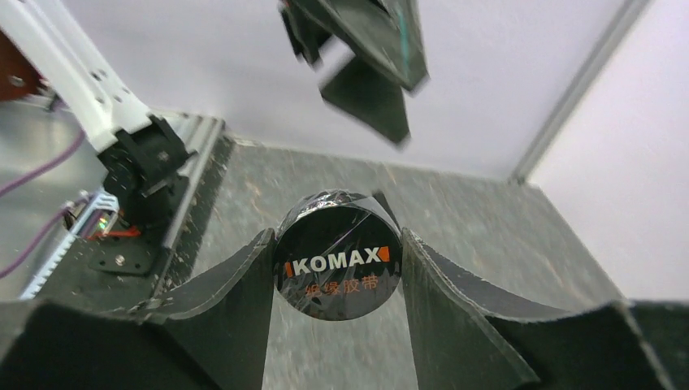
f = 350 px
**Between the surface at (385, 98) and the surface at (574, 120), what's closest to the camera?**
the surface at (385, 98)

**please estimate depth for the surface at (240, 101)**
about 72.3cm

**Is the surface at (567, 301) less than 30cm from the camera?**
nope

**How far into the scene is the surface at (641, 292), counting from the camera?**
about 57.6cm

**Distance of the surface at (490, 226) from the lens?**
about 66.5cm

**Depth to the surface at (543, 367), please.**
about 4.9cm

**How far is the surface at (567, 301) to the surface at (641, 292)?**
about 13.5cm

